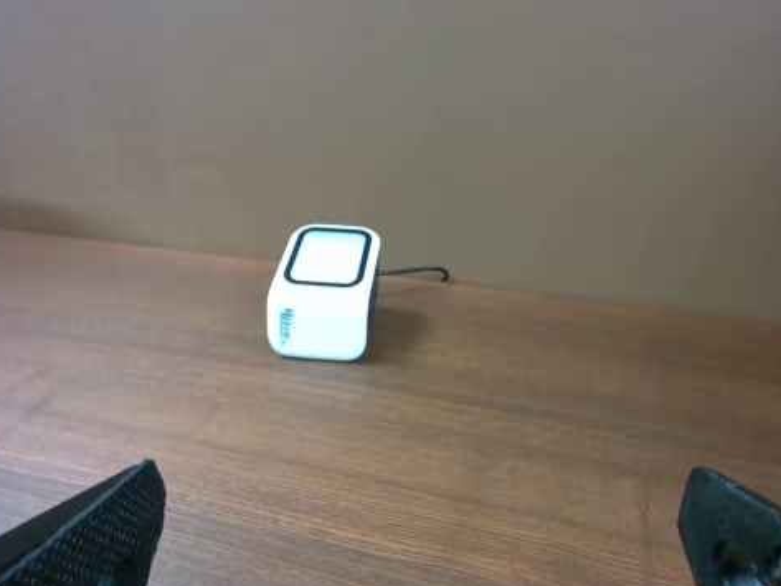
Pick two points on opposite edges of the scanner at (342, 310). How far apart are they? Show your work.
Actual size: about 13.0 cm
Endpoints: (316, 359), (380, 240)
Size in the image = sqrt((380 - 316)^2 + (359 - 240)^2) = 135 px
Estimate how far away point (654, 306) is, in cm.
60.7
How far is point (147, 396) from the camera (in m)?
0.422
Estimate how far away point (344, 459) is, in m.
0.369
